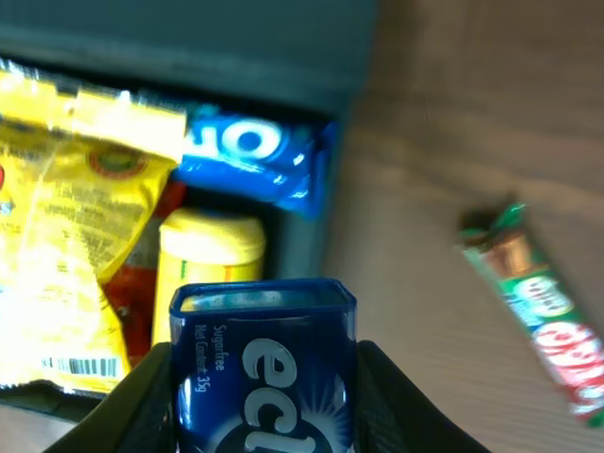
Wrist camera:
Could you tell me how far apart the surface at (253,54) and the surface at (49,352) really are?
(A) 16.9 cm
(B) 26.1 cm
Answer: A
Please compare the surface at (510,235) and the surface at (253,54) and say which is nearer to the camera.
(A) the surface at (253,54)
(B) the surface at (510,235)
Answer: A
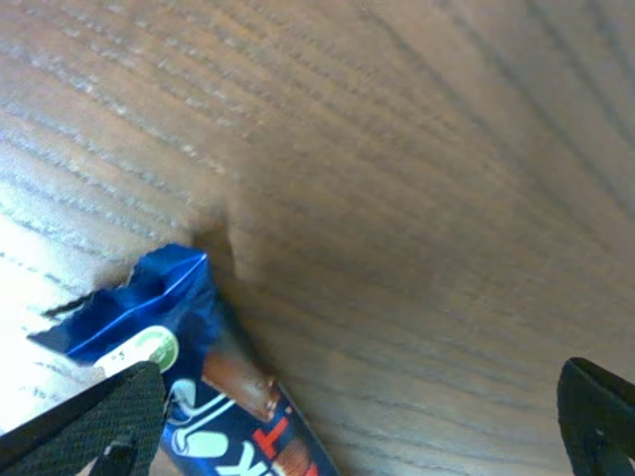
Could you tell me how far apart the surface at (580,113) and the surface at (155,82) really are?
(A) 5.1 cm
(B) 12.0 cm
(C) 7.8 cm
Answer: B
